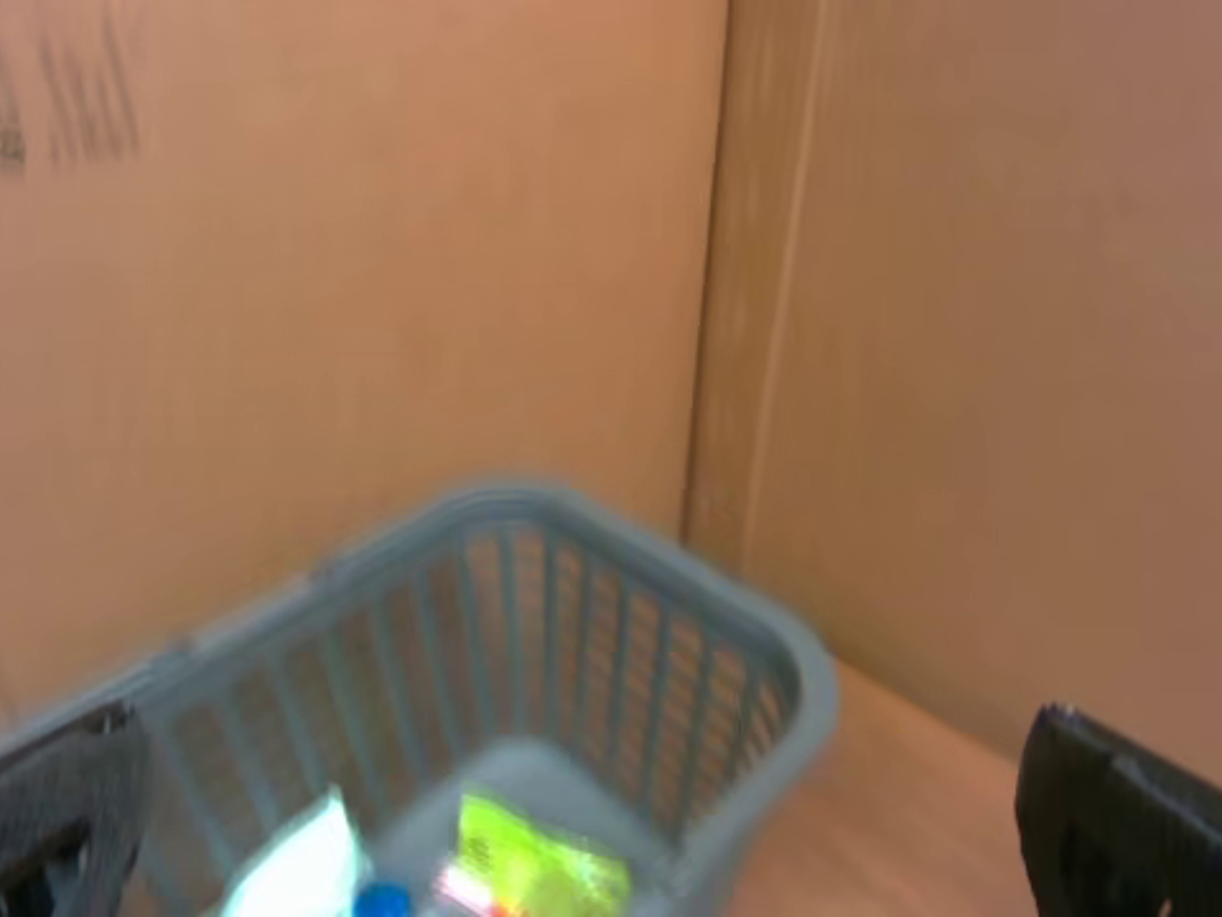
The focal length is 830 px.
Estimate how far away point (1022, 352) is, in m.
0.600
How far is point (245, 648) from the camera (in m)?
0.481
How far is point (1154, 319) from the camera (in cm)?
52.8
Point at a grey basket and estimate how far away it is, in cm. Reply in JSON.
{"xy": [515, 658], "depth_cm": 64.6}
